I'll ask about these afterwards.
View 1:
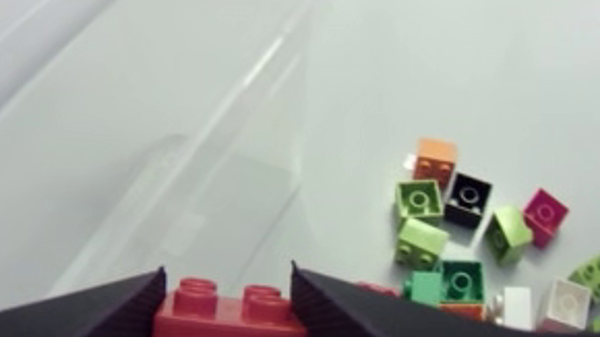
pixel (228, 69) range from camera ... 0.343 m
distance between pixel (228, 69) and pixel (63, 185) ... 0.154 m
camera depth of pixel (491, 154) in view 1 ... 0.384 m
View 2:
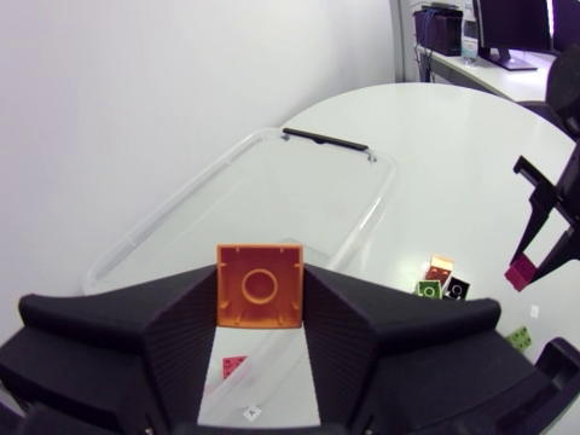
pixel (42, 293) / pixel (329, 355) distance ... 0.539 m
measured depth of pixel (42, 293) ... 0.336 m
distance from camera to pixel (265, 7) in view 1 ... 0.284 m
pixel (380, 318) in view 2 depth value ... 0.050 m
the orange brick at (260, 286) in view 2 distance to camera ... 0.102 m
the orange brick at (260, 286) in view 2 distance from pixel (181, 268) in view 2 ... 0.223 m
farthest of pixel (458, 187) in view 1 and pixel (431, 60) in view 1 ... pixel (431, 60) in view 1
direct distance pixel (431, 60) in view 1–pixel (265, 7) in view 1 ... 0.237 m
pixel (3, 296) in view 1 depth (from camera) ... 0.284 m
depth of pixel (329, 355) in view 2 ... 0.071 m
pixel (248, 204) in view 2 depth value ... 0.346 m
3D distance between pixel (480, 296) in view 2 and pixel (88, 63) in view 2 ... 0.676 m
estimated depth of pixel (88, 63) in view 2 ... 0.295 m
